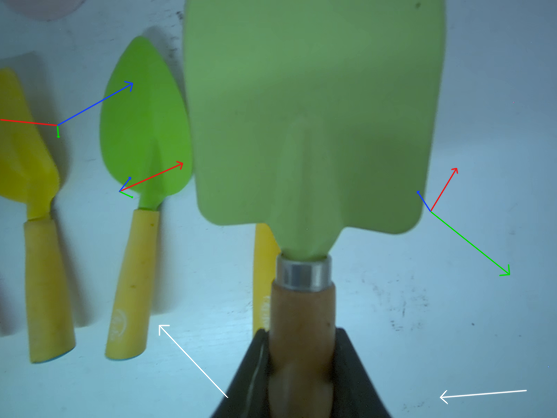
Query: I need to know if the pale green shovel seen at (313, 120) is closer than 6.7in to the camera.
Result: Yes.
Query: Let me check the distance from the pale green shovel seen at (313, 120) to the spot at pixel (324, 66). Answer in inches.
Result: Approximately 0.6in.
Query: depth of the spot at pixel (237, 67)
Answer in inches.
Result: Approximately 2.8in.
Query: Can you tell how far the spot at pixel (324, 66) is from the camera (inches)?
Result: Approximately 2.7in.
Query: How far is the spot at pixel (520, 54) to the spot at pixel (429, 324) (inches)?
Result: Approximately 8.0in.
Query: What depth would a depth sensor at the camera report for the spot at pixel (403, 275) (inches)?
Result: Approximately 7.3in.
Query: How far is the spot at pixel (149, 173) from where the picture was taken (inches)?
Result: Approximately 7.4in.
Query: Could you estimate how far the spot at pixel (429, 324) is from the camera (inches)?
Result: Approximately 7.5in.
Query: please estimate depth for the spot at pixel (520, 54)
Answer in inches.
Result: Approximately 6.3in.
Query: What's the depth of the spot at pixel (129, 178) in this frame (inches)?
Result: Approximately 7.6in.
